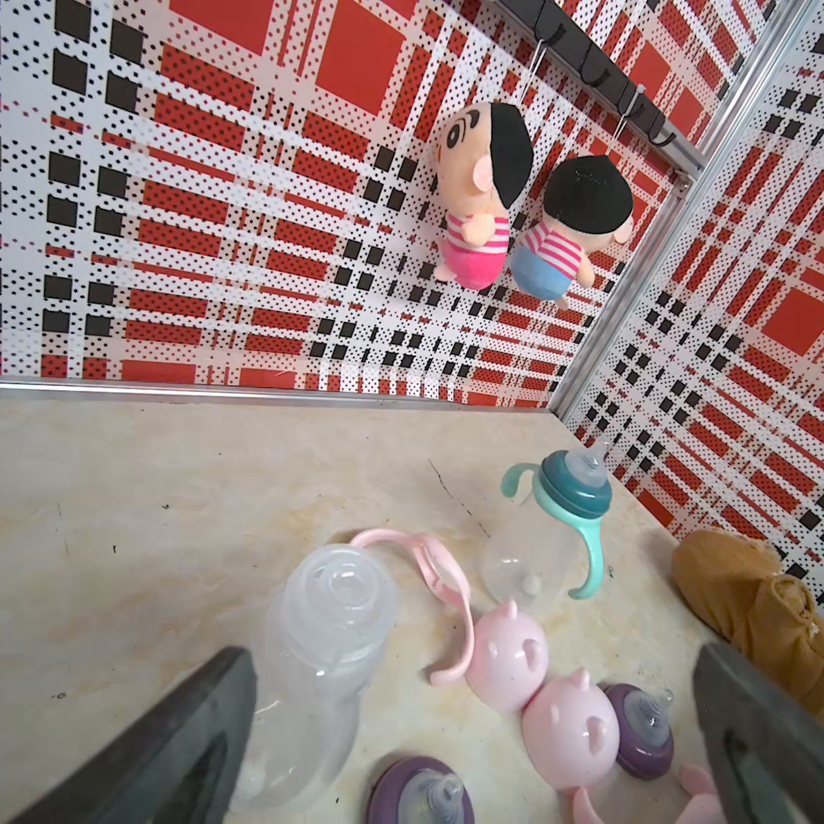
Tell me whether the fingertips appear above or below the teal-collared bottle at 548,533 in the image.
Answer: Below
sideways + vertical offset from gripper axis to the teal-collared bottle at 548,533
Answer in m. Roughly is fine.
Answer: Right: 0.07 metres and down: 0.19 metres
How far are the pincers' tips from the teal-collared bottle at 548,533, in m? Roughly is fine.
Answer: About 0.33 metres
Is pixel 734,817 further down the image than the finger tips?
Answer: Yes
